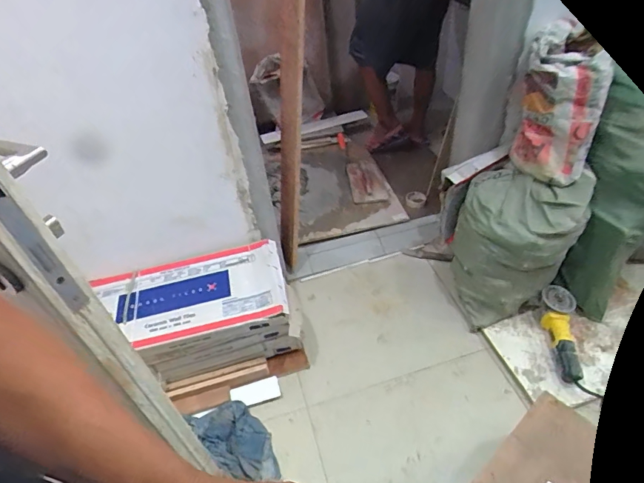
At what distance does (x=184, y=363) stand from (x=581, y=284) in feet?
4.392

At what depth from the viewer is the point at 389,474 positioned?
111.1 cm

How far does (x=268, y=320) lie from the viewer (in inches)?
47.32

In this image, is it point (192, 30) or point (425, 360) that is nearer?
point (192, 30)

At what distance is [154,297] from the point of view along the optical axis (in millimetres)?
1297

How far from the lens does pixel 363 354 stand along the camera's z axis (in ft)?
4.515

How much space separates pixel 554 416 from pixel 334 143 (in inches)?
64.52

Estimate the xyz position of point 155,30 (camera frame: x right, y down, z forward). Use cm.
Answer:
(-39.1, -49.5, 98.6)

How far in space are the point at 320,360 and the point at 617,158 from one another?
107.1cm

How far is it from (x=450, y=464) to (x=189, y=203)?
1062 mm

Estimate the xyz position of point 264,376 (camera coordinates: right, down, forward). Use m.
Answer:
(-0.182, 0.429, 1.335)

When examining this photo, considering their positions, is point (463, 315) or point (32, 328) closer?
point (32, 328)

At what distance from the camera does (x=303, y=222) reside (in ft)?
5.828

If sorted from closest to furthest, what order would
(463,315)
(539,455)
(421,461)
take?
(539,455)
(421,461)
(463,315)

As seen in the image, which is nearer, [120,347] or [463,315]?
[120,347]

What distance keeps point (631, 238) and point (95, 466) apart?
1458 mm

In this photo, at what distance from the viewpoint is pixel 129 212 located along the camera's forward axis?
4.379 ft

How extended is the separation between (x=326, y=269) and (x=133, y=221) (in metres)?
0.705

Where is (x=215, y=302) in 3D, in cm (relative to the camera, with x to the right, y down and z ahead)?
(-32.1, 18.3, 126.3)

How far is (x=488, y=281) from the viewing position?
1293 mm

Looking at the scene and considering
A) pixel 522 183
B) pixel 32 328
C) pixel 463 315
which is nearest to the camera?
pixel 32 328

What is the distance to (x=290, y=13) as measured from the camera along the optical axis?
1123 millimetres

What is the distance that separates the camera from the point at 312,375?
1.336m
